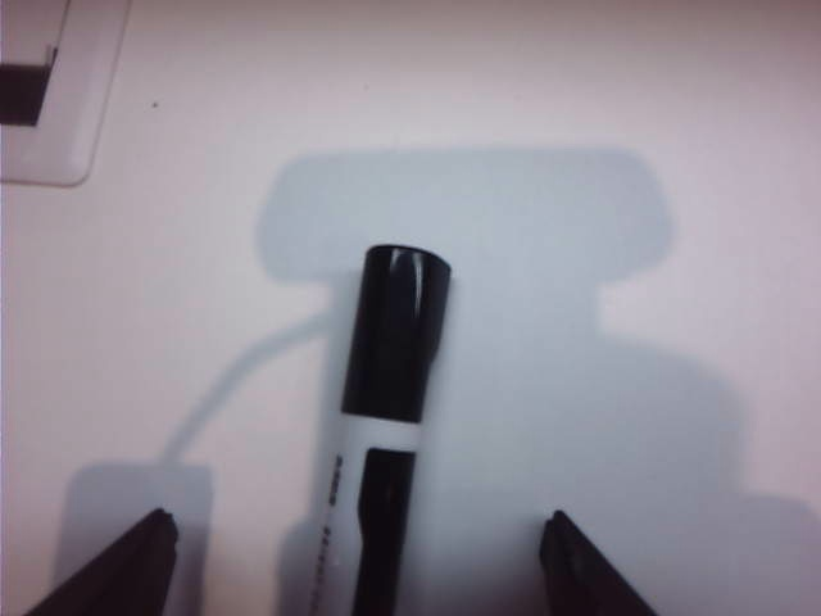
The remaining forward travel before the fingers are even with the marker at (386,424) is 1.3 centimetres.
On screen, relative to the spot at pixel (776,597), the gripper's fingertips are higher.
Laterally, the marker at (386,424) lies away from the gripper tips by 0.3 centimetres right.
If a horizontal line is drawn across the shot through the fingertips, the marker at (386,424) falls above it.
